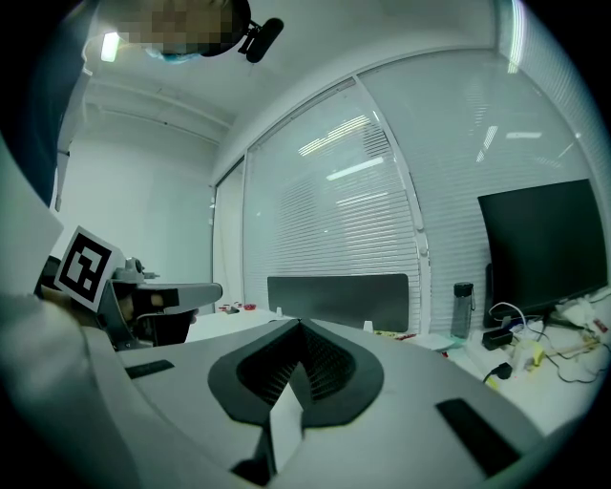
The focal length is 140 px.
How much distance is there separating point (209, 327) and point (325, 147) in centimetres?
122.7

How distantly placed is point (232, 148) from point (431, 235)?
7.265 feet

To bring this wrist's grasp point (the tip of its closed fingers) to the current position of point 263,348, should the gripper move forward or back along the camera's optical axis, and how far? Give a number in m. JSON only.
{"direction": "back", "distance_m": 0.038}

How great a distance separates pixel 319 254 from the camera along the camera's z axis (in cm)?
74.9

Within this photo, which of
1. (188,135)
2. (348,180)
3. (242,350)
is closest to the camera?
(242,350)

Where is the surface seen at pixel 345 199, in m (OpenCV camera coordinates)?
(0.214, -0.246, 0.682)

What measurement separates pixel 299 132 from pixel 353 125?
44.7 centimetres

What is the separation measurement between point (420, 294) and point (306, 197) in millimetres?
748

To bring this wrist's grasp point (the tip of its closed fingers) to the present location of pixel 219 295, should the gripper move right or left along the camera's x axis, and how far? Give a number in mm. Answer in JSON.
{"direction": "left", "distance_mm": 104}

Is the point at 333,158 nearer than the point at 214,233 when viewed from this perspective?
Yes

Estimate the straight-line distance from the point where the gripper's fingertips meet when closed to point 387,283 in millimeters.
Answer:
529

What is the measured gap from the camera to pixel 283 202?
0.953 m

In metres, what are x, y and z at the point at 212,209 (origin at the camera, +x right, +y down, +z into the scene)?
(-1.317, -0.571, 1.883)

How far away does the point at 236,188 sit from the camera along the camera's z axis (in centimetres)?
157.9

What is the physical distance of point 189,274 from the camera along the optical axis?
60.48 inches

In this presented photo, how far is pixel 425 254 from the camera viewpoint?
448 mm

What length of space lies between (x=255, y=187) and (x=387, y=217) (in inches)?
42.45

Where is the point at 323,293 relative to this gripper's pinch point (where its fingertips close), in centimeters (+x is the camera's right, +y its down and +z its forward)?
(10.8, 16.6, 57.1)

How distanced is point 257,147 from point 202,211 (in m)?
1.172

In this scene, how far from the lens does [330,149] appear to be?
749 millimetres

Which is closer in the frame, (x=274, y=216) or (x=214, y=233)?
(x=274, y=216)

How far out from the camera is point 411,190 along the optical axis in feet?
1.586

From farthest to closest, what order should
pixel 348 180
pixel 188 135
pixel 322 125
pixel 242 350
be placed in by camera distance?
pixel 188 135 → pixel 322 125 → pixel 348 180 → pixel 242 350

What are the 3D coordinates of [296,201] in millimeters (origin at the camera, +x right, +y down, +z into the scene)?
(-36, -291, 877)

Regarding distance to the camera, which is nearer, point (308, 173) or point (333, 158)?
point (333, 158)

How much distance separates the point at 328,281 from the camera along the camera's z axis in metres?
0.664

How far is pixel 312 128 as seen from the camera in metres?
0.848
